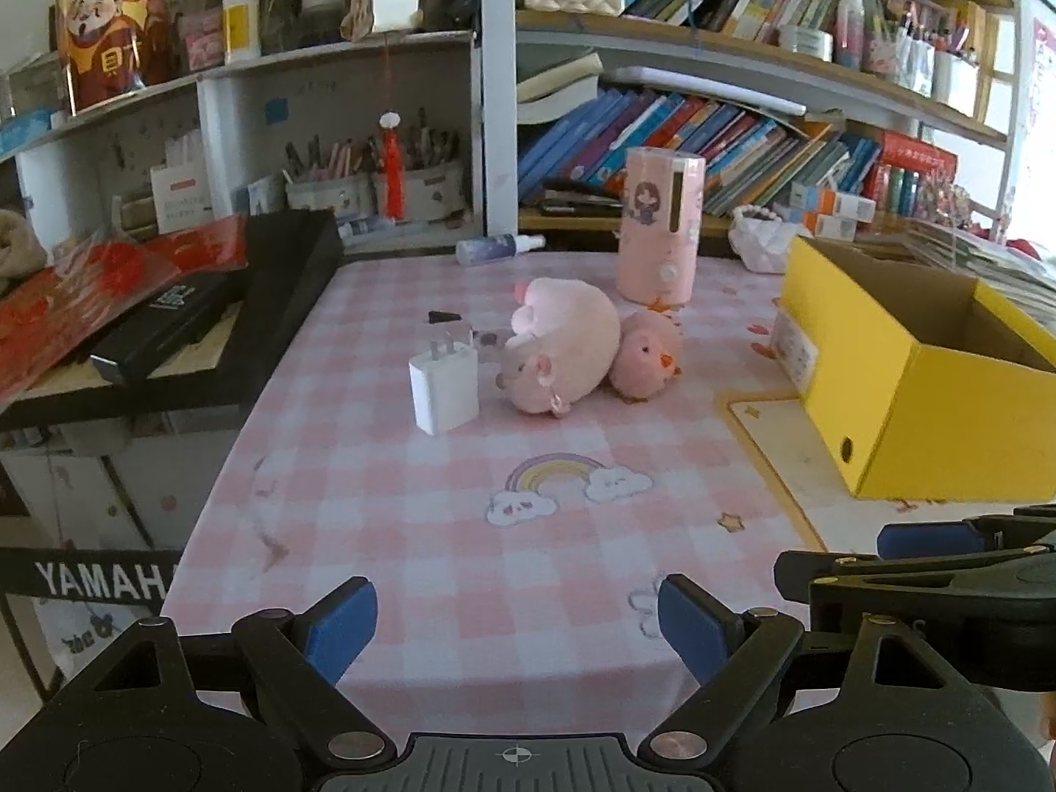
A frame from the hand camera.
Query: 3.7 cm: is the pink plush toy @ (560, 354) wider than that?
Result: yes
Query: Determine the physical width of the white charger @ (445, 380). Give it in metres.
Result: I'd put it at 0.047 m.
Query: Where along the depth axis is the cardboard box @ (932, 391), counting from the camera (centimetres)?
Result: Its depth is about 26.6 cm.
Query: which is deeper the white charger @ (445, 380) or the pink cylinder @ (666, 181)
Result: The pink cylinder is farther.
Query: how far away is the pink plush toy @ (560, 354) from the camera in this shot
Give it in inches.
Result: I'd estimate 14.4 in.
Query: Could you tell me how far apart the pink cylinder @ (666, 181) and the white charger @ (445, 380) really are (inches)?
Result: Close to 12.3 in.
